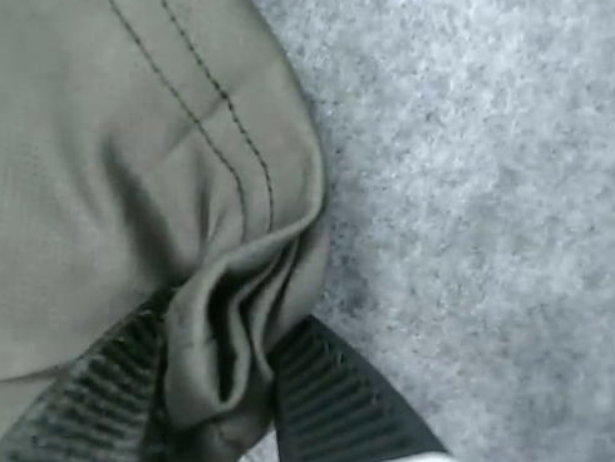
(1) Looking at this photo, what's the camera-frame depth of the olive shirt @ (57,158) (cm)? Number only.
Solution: 11.5
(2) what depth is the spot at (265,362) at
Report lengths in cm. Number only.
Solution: 11.0
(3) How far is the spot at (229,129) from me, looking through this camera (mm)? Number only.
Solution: 116
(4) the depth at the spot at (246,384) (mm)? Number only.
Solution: 109
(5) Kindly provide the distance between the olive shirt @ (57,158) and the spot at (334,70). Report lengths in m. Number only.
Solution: 0.061
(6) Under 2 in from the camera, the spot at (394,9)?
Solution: No.
